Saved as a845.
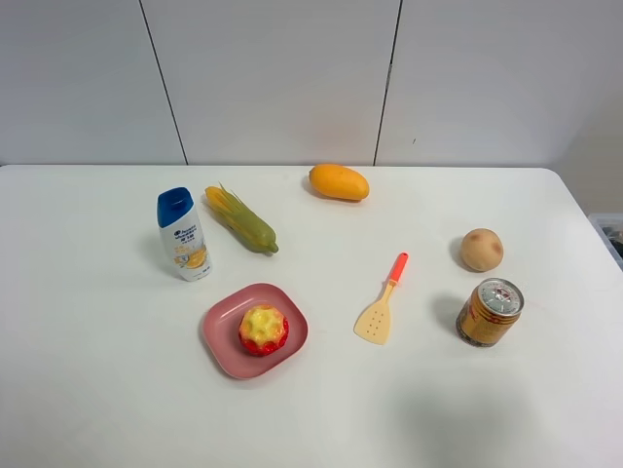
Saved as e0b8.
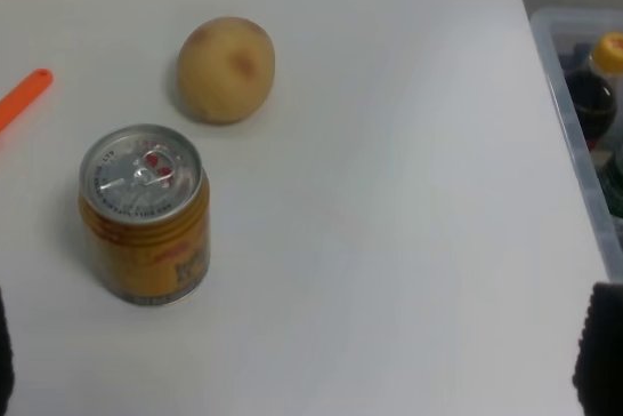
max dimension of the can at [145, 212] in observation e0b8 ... 4 inches
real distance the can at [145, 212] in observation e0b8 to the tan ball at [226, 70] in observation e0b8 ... 6 inches
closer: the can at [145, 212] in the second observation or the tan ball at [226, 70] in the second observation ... the can
